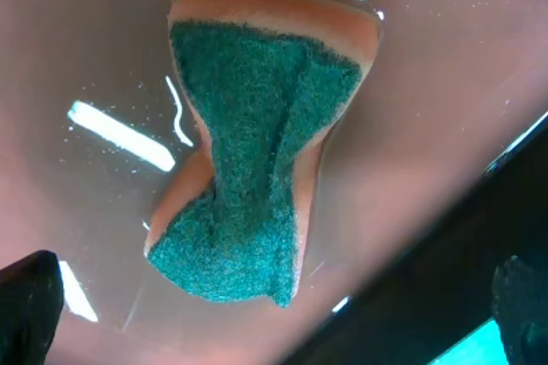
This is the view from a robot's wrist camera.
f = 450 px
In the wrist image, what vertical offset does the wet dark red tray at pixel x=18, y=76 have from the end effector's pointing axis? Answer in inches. Nudge it 1.0 inches up.
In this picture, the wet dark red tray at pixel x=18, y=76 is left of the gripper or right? From what I can see, left.
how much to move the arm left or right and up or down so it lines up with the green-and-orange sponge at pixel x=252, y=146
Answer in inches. 0.2 inches left and 0.6 inches up, roughly.
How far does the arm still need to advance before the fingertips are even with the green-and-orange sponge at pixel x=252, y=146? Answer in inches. Something like 1.1 inches.
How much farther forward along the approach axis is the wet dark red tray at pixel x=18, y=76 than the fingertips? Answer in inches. 2.2 inches more.
